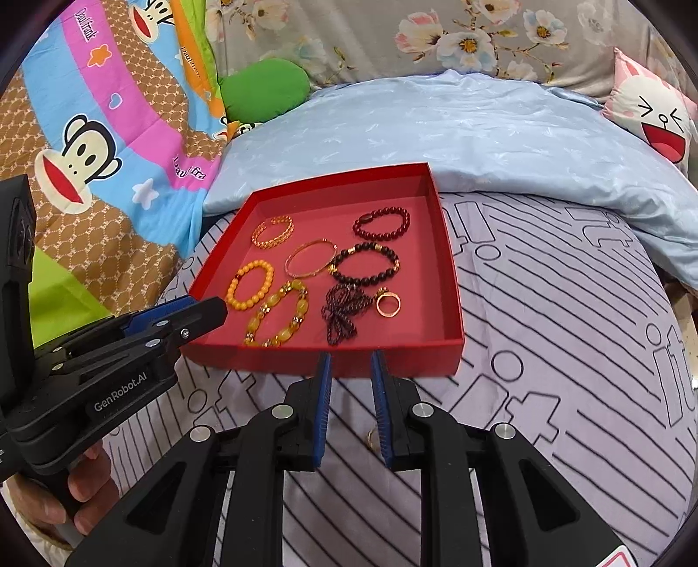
(1) Give the depth of point <234, 185> relative to the camera.
Solution: The estimated depth of point <234, 185> from the camera is 41.1 cm.
(2) Please identify which of point <419, 227> and point <225, 473> is nearest the camera.
Solution: Of point <419, 227> and point <225, 473>, the camera is closer to point <225, 473>.
(3) Say which is more distant from the camera: point <208, 162> or point <398, 318>.
Solution: Comparing point <398, 318> and point <208, 162>, the more distant object is point <208, 162>.
